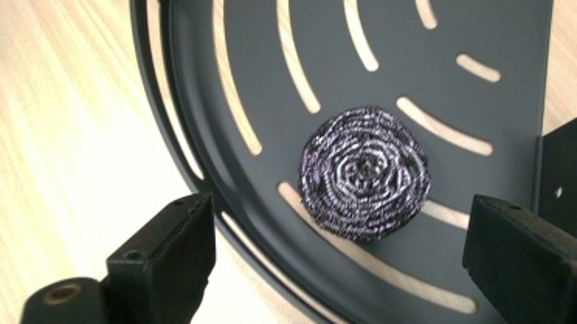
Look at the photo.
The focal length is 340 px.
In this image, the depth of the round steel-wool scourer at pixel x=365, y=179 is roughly 141 millimetres.
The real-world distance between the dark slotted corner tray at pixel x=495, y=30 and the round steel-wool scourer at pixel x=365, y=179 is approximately 123 millimetres.
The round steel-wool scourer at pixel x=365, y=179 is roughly 55 millimetres across.
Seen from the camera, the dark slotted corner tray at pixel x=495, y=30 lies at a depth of 184 millimetres.
